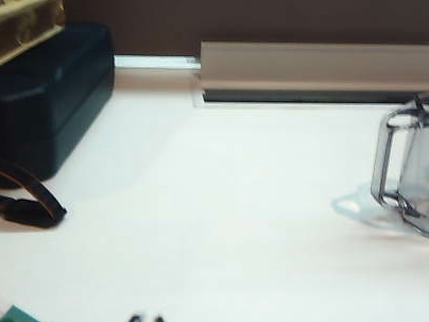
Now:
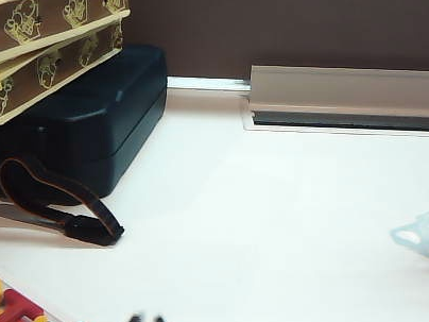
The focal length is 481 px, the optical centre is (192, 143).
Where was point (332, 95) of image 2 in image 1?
[282, 71]
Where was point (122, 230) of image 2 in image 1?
[64, 212]
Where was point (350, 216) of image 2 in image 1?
[295, 188]
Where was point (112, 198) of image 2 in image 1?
[54, 180]
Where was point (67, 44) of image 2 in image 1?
[0, 20]
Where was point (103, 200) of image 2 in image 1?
[44, 182]
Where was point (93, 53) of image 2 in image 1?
[32, 31]
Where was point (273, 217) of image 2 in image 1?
[219, 192]
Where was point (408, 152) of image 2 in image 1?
[352, 125]
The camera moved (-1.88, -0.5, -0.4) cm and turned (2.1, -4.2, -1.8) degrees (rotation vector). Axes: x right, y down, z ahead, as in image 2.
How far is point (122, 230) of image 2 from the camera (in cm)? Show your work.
Match in image 1: (64, 212)
Lens distortion: small
With the camera's turn undone = (64, 212) rotated by (-2.1, 4.2, 1.8) degrees = (98, 225)
Disparity in x = 98 − 122 = -24 px
Pixels from centre = 98 − 192 = -94 px
Depth = (focal length × move right − pixels from centre × move ahead) / disparity = (481 × (-1.88) − (-94) × (-0.4)) / (-24) = (-904.28 − 37.6) / (-24) = -941.88 / (-24) = 39.2 cm
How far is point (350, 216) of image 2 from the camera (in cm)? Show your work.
Match in image 1: (295, 188)
Lens distortion: small
With the camera's turn undone = (295, 188) rotated by (-2.1, 4.2, 1.8) degrees = (331, 211)
Disparity in x = 331 − 350 = -19 px
Pixels from centre = 331 − 192 = 139 px
Depth = (focal length × move right − pixels from centre × move ahead) / disparity = (481 × (-1.88) − 139 × (-0.4)) / (-19) = (-904.28 − (-55.6)) / (-19) = -848.68 / (-19) = 44.7 cm
